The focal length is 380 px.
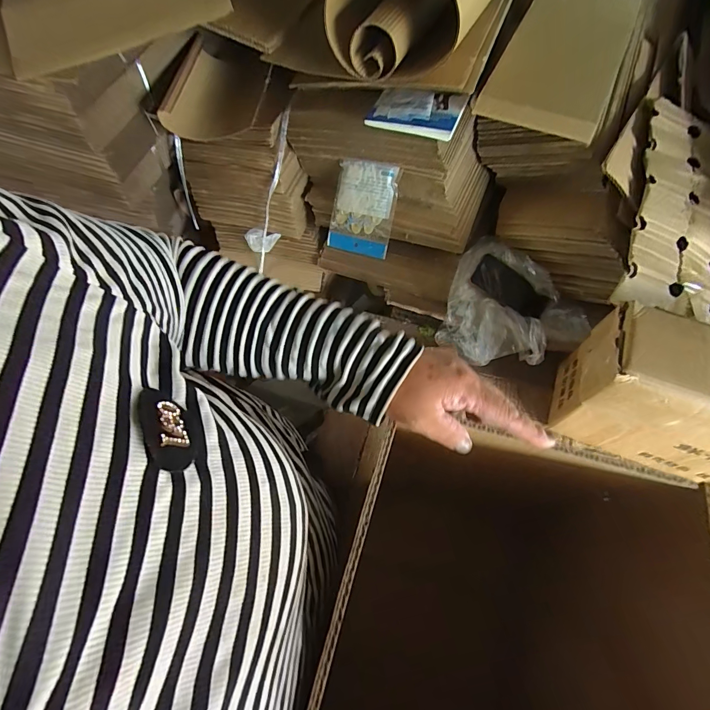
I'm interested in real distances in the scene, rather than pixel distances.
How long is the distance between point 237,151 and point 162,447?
0.82 metres

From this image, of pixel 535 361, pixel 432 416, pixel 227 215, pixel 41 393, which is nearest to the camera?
pixel 41 393

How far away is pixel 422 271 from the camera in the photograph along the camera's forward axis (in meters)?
0.83

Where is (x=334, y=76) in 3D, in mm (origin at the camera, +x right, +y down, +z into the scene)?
(-38, -511, 693)

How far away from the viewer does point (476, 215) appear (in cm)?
79.2

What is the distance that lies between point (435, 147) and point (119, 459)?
74.7 cm

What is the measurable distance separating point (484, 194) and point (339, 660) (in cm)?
86.0

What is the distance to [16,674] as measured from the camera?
4.45 inches

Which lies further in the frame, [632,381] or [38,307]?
[632,381]

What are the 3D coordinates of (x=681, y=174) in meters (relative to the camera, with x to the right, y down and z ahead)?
(0.593, -0.328, 0.687)

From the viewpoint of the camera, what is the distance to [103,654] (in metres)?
0.13

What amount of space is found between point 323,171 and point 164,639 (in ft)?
2.80

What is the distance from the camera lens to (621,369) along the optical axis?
528 millimetres

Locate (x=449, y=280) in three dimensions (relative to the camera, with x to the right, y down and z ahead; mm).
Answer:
(206, -162, 824)

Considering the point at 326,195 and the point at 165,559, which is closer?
the point at 165,559

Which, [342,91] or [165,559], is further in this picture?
[342,91]

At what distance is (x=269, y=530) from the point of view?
200 mm

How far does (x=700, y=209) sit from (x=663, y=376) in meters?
0.38

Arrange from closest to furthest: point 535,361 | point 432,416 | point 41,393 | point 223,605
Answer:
point 41,393 → point 223,605 → point 432,416 → point 535,361

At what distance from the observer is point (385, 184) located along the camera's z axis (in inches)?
29.79

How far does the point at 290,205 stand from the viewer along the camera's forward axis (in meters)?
0.84

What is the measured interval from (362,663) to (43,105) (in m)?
1.05

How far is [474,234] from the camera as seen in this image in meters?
0.79
